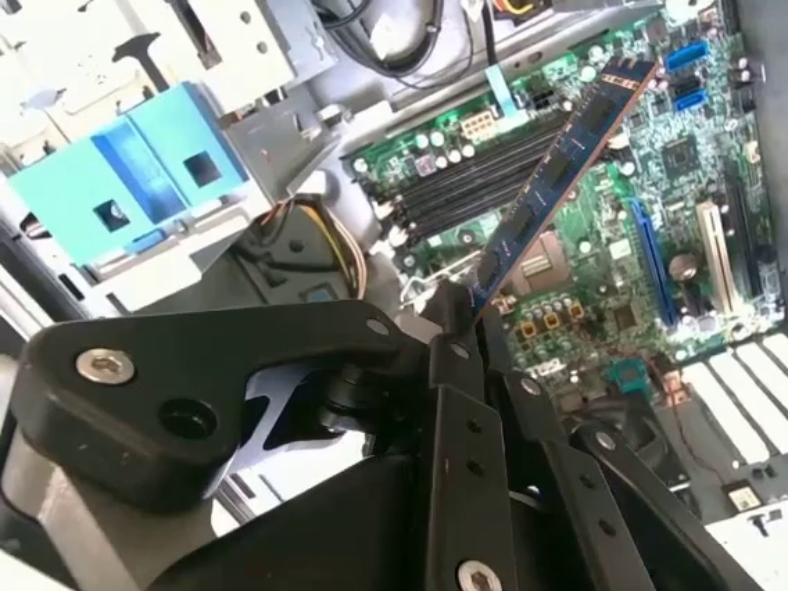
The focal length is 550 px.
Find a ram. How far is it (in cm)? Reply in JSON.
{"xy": [562, 172], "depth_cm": 14.0}
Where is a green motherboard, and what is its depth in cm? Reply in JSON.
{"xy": [652, 208], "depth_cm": 36.6}
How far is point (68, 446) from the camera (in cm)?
6.4
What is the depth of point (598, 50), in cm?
31.8
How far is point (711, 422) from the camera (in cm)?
37.0
